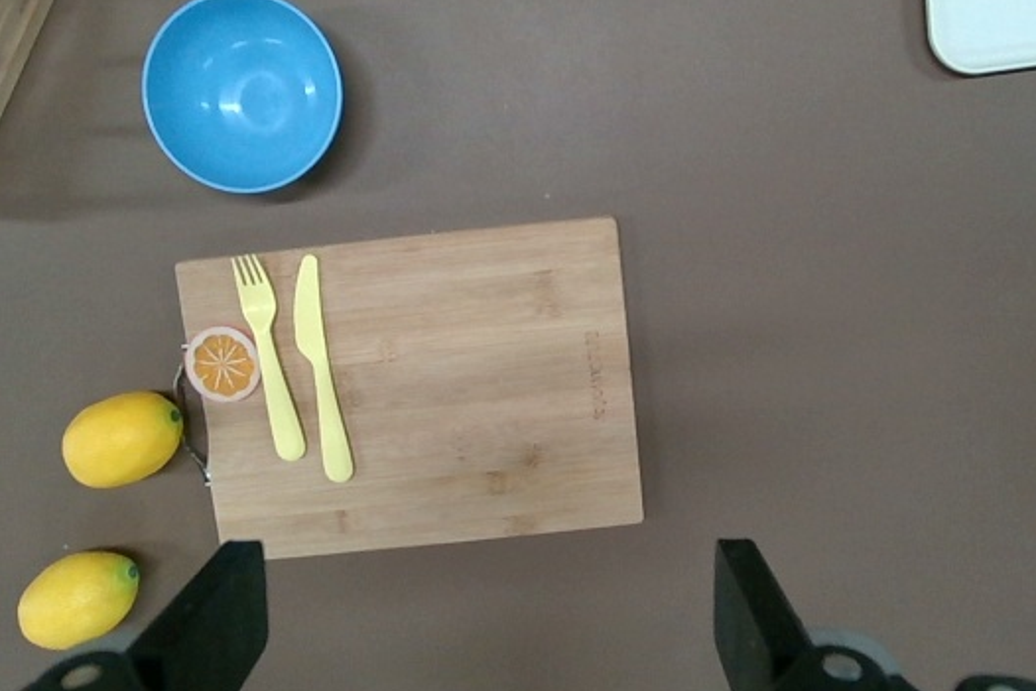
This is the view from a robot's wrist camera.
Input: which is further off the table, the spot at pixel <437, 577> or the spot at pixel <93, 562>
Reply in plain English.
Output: Of the spot at pixel <437, 577> and the spot at pixel <93, 562>, the spot at pixel <93, 562> is higher.
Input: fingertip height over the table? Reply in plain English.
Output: To bring its tips level with the table, the hand must descend 0.420 m.
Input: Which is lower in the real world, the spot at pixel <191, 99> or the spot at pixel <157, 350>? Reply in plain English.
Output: The one that's lower is the spot at pixel <157, 350>.
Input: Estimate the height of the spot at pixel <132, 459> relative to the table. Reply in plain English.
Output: Relative to the table, the height of the spot at pixel <132, 459> is 0.055 m.
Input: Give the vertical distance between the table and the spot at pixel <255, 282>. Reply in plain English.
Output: The spot at pixel <255, 282> is 0.017 m above the table.
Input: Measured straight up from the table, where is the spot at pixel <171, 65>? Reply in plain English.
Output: Relative to the table, the height of the spot at pixel <171, 65> is 0.041 m.
